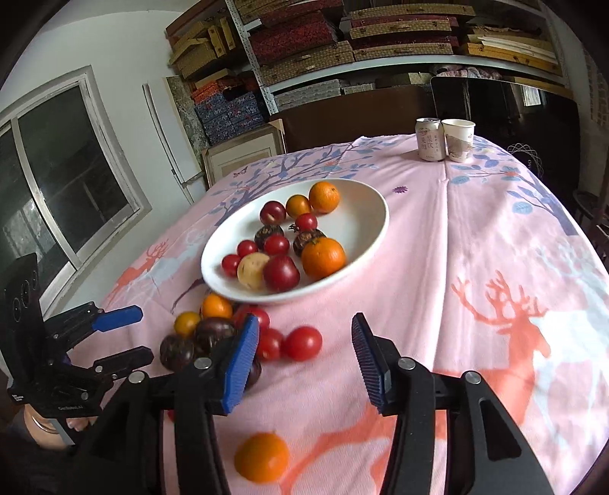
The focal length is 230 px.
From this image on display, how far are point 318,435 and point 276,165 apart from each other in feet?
2.241

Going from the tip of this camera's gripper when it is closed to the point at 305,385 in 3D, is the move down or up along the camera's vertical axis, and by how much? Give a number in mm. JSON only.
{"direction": "down", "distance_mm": 63}

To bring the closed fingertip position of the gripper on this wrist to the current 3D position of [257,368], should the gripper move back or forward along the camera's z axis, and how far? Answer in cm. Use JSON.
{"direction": "forward", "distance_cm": 5.0}

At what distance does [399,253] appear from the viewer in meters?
0.250

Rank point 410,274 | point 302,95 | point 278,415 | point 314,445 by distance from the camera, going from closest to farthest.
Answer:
point 314,445 < point 278,415 < point 410,274 < point 302,95

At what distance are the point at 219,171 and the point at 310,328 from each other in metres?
1.567

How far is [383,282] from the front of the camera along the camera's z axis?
22.8 centimetres

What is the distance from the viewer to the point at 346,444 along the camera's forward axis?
119 mm

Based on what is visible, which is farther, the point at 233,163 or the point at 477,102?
the point at 233,163

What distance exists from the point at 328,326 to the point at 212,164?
1.599 metres

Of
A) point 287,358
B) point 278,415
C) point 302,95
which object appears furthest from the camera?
point 302,95

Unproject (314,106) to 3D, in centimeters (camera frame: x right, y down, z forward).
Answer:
(4.4, -85.8, 110.9)

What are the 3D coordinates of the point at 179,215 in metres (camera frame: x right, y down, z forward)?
(-0.865, -0.299, 1.410)

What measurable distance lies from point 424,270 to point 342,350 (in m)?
0.117

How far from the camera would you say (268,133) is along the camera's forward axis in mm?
1234

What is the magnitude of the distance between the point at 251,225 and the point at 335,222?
14.4 cm

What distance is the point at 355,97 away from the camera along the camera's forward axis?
100.2 cm

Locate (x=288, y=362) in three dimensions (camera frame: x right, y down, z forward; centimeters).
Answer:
(-1.5, 8.9, 18.9)

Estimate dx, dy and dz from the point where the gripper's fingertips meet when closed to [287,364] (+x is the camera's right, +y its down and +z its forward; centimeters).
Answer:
(-1.8, 5.4, 5.8)

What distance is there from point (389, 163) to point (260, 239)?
0.333 meters

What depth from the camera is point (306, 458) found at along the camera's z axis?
117 mm

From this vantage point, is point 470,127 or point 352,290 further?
point 470,127

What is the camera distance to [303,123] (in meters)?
1.184

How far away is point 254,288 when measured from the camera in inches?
9.90

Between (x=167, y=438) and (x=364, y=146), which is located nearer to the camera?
(x=167, y=438)

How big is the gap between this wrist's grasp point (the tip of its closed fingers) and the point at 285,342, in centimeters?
6.5

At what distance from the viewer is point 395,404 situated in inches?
2.51
